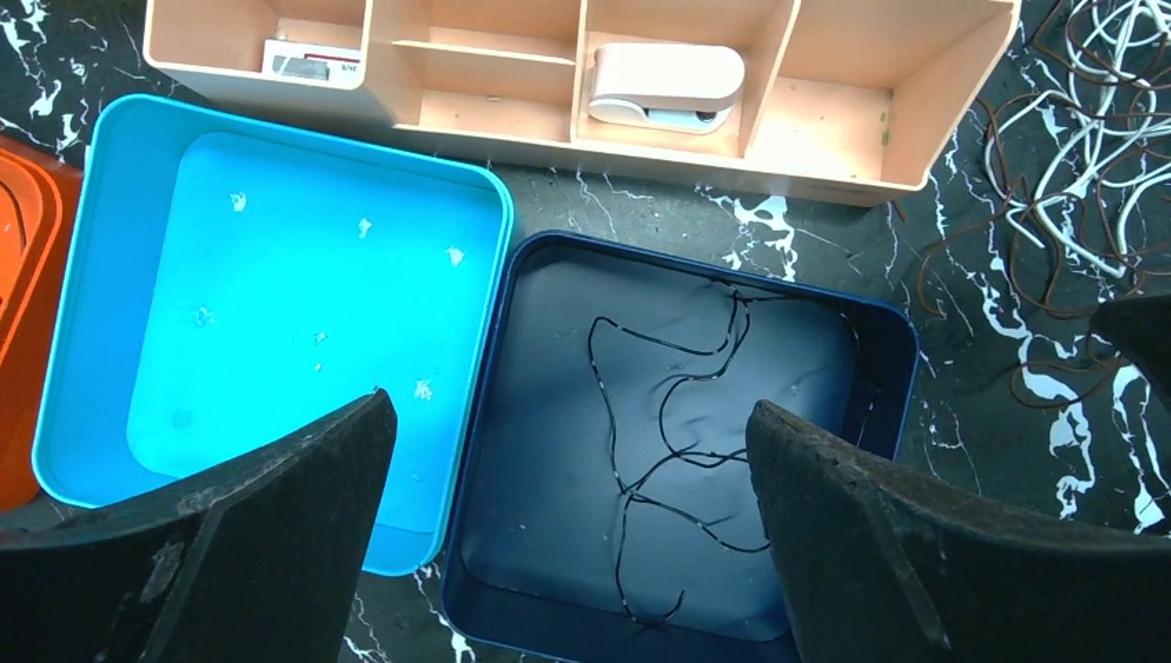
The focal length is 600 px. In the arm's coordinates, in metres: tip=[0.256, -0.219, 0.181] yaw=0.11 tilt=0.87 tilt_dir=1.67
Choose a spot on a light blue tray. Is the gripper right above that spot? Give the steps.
Light blue tray: at (286, 254)
Where the gripper would land: (564, 369)
Gap right in the image ≈ -0.145 m
Gap up in the image ≈ 0.059 m
Image right, in the arm's axes = (cos(yaw), sin(yaw)) = (cos(0.11), sin(0.11)) = (0.994, 0.110)
Image up, in the arm's axes = (-sin(yaw), cos(yaw)) = (-0.110, 0.994)
Move = gap right · image right + gap up · image up = -0.145 · (0.994, 0.110) + 0.059 · (-0.110, 0.994) = (-0.151, 0.043) m
New position = tip + move = (0.256, -0.219) + (-0.151, 0.043) = (0.105, -0.176) m
Length of the move = √((-0.151)² + 0.043²) = 0.157 m
Lined up (within 0.02 m)? 0.157 ≥ 0.02, so no
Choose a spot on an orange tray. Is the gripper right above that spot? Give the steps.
Orange tray: at (37, 180)
Where the gripper would land: (564, 369)
Gap right in the image ≈ -0.227 m
Gap up in the image ≈ 0.083 m
Image right, in the arm's axes = (cos(yaw), sin(yaw)) = (cos(0.11), sin(0.11)) = (0.994, 0.110)
Image up, in the arm's axes = (-sin(yaw), cos(yaw)) = (-0.110, 0.994)
Move = gap right · image right + gap up · image up = -0.227 · (0.994, 0.110) + 0.083 · (-0.110, 0.994) = (-0.235, 0.058) m
New position = tip + move = (0.256, -0.219) + (-0.235, 0.058) = (0.021, -0.161) m
Length of the move = √((-0.235)² + 0.058²) = 0.242 m
Lined up (within 0.02 m)? 0.242 ≥ 0.02, so no
